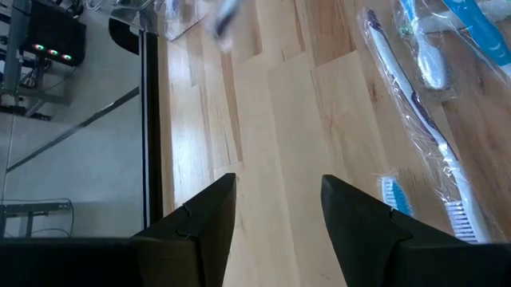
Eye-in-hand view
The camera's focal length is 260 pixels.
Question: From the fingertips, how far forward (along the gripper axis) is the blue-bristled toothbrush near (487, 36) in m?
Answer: 0.079m

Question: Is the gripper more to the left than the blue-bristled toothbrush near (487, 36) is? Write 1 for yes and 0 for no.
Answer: 1

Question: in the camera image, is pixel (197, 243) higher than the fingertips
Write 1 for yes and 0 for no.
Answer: 0

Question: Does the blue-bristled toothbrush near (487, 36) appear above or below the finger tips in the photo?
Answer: above

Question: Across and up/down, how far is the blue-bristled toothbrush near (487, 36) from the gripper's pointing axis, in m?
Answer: right by 0.134m, up by 0.066m

